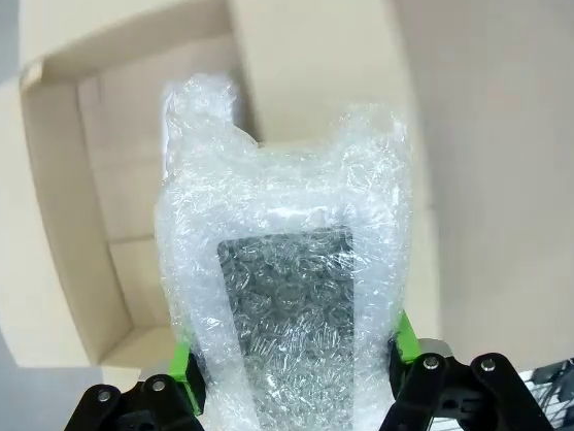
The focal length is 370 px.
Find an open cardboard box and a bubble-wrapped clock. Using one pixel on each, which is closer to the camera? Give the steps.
Open cardboard box: at (58, 242), depth ≈ 36.6 cm
Bubble-wrapped clock: at (289, 303), depth ≈ 11.5 cm
Comparison: 11.5 < 36.6
Answer: bubble-wrapped clock
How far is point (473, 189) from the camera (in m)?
0.373
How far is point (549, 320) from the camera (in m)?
0.390
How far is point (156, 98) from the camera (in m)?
0.402
